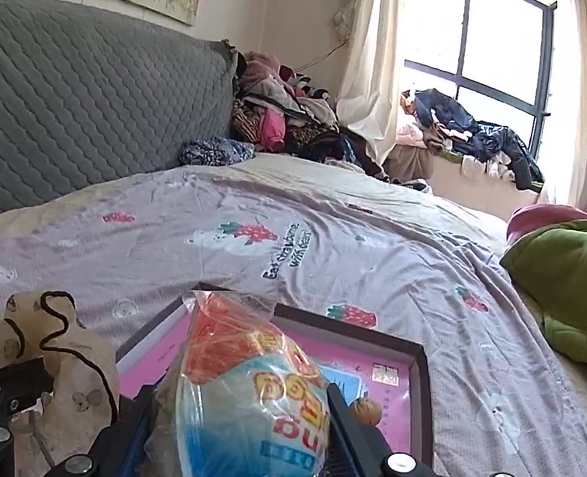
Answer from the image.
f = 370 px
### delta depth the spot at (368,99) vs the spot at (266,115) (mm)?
503

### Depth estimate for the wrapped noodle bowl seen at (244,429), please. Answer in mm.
67

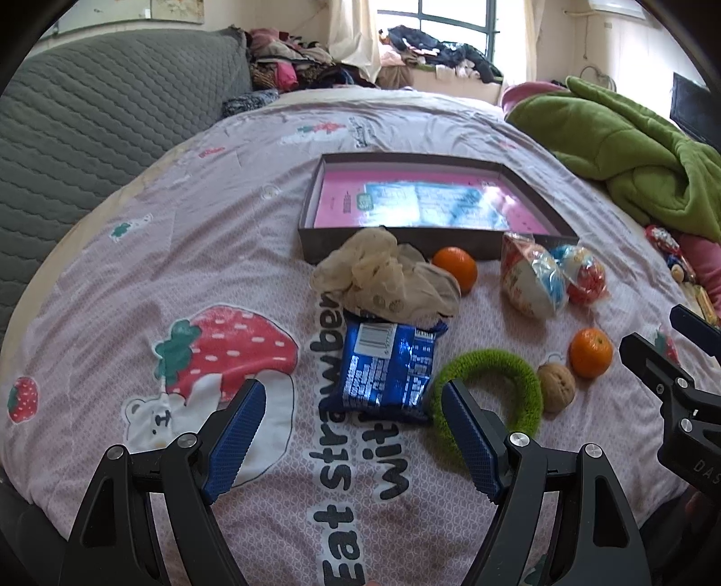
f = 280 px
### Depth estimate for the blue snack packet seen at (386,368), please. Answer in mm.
152

